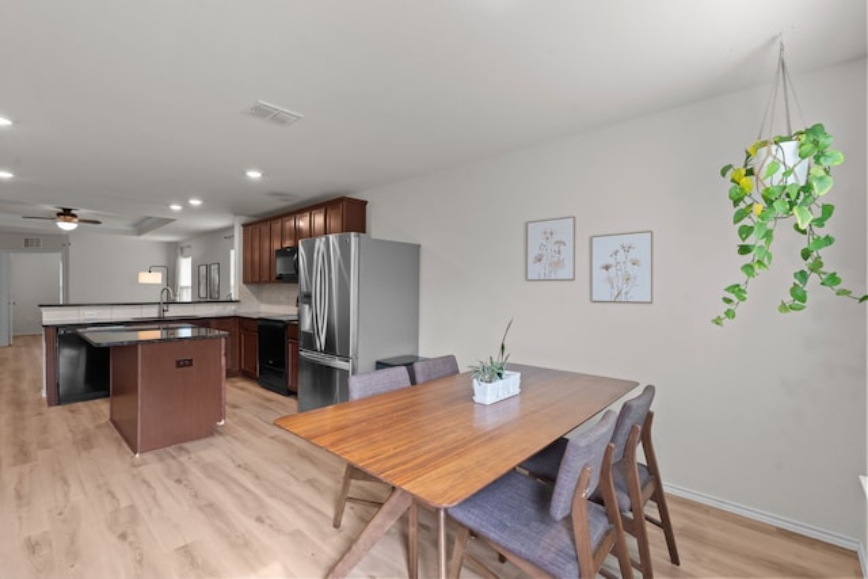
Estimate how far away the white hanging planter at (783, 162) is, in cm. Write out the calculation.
Edges: (759, 162), (808, 162)
True span ~ 20.1 cm
Span in pixels = 808 - 759 = 49 px
Focal length ~ 400 px
Distance = focal length * true span / span in pixels = 400 * 20.1 / 49 = 164.1 cm
